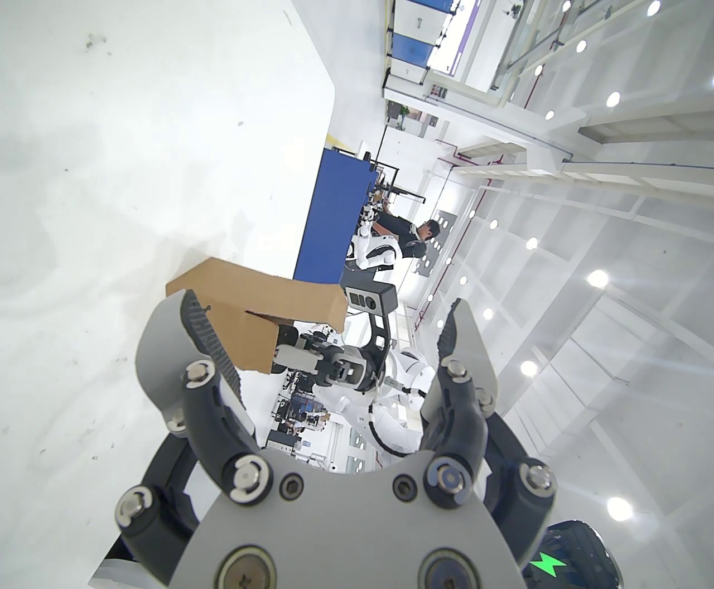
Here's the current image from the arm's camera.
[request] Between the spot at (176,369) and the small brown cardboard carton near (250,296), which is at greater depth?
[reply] small brown cardboard carton near (250,296)
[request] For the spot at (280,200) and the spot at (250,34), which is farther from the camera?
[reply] spot at (280,200)
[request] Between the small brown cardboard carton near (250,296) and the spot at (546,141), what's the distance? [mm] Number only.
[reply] 6980
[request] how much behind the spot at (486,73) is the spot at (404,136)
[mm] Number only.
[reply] 1710
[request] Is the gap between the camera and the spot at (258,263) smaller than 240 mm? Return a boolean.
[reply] False
